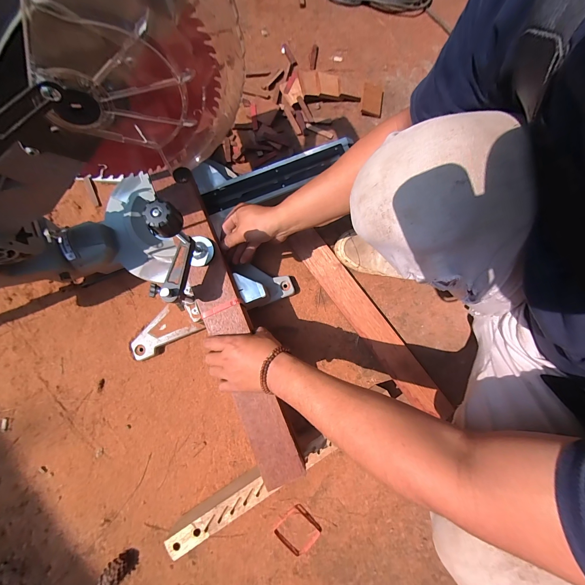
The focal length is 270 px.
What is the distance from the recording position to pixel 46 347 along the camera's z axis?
0.542m

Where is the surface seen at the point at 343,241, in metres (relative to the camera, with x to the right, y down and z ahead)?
(0.109, -0.109, 0.576)

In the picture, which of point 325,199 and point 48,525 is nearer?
point 325,199

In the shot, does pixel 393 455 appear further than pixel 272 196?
No

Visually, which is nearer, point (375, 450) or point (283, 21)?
point (375, 450)

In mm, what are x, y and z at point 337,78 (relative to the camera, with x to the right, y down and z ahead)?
(106, -505, 637)

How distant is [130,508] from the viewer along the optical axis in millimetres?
517

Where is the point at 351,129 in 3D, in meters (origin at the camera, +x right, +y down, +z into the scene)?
(0.140, -0.389, 0.644)

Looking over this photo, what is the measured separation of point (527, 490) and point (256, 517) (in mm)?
503

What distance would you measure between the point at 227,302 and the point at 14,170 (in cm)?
28.4

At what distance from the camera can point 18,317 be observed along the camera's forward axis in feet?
1.794

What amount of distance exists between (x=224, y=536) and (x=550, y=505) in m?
0.558

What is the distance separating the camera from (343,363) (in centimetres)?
57.7

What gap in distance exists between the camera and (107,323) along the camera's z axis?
1.831 feet

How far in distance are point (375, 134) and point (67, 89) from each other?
0.343 m

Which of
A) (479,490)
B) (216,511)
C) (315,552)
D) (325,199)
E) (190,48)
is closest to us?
(479,490)

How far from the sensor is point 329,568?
0.513 m

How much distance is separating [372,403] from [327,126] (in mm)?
622

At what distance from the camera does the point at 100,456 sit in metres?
0.526

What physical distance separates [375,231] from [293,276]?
35.7 centimetres

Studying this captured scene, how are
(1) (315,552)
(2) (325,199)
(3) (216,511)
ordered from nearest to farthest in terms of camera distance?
(2) (325,199)
(3) (216,511)
(1) (315,552)

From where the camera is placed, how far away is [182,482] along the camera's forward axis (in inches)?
20.72

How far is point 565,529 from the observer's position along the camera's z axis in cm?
16.1
